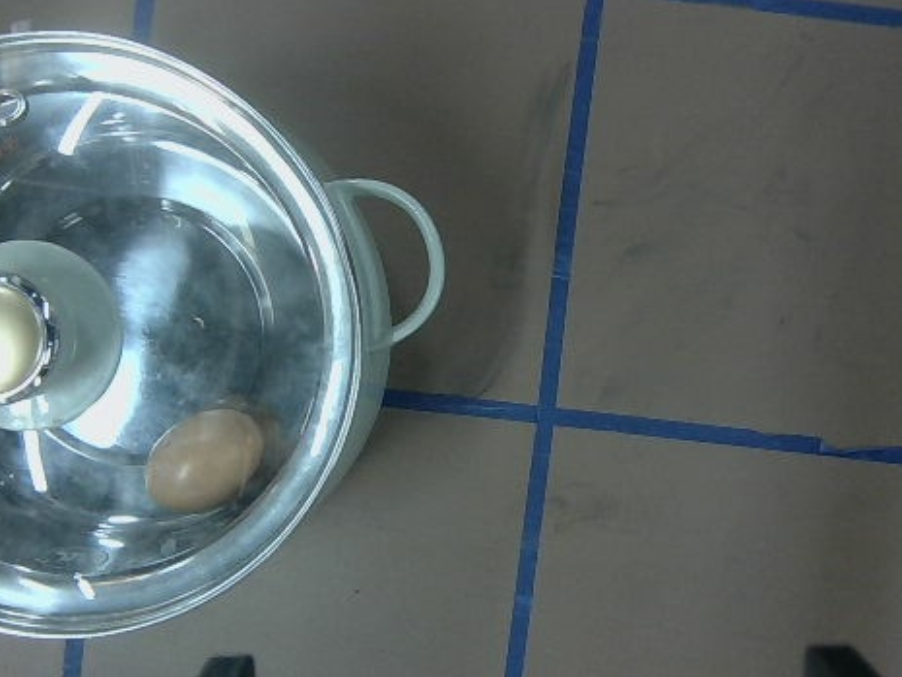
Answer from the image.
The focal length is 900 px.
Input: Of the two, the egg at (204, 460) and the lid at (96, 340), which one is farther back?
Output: The egg lies farther out.
